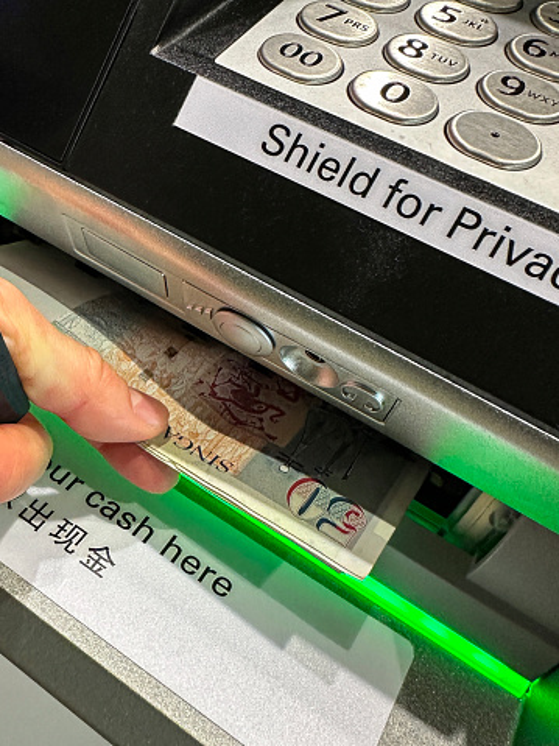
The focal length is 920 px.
Q: Estimate how far from the lens the green light strip at (369, 592) is.
A: Looking through the camera, the green light strip at (369, 592) is about 0.290 m away.
Q: What's the physical length of the numeric keypad key at (394, 97)?
A: The length of the numeric keypad key at (394, 97) is about 0.022 m.
Q: Compute the depth of the numeric keypad key at (394, 97) in camera coordinates.
A: The range from the camera to the numeric keypad key at (394, 97) is 0.223 m.
